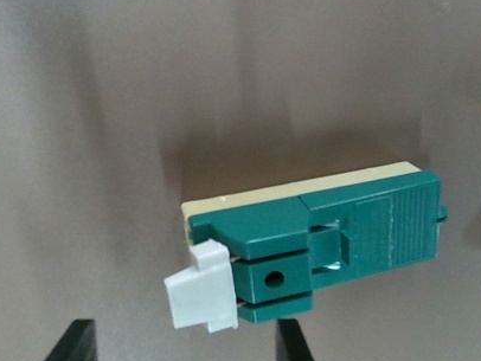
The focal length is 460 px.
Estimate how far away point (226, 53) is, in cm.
20.0
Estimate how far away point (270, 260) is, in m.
0.19
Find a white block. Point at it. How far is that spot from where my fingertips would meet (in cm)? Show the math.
Where the fingertips would meet: at (184, 345), depth ≈ 16.4 cm
White block: at (200, 291), depth ≈ 18.1 cm
Ahead = object depth - fingertip depth = 18.1 - 16.4 = 1.7 cm
Right of the fingertips ≈ 0.5 cm
Down from the fingertips ≈ -1.5 cm
Total distance = √(ahead² + right² + down²) = √(1.7² + 0.5² + (-1.5)²) = 2.3 cm
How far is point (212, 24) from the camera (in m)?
0.20
